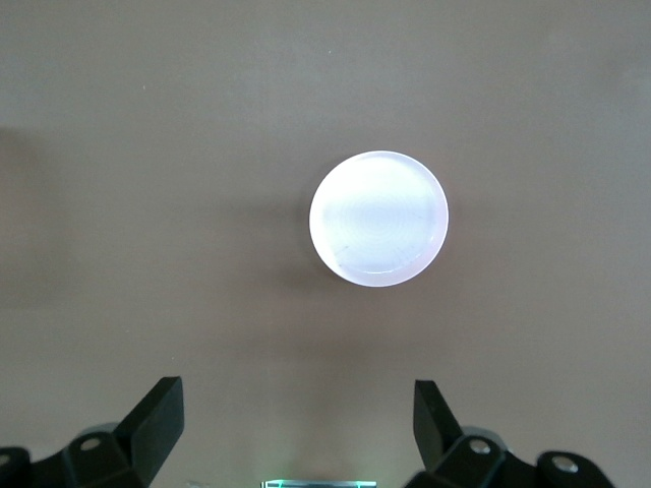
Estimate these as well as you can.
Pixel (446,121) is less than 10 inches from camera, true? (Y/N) N.
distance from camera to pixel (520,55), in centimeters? Roughly 48.7 centimeters.
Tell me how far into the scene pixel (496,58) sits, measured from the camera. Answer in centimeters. Roughly 48.8 centimeters.
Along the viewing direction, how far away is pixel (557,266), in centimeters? Roughly 55.9 centimeters.
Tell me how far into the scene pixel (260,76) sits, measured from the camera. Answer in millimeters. Roughly 496 millimeters.
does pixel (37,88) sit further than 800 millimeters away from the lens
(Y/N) N.
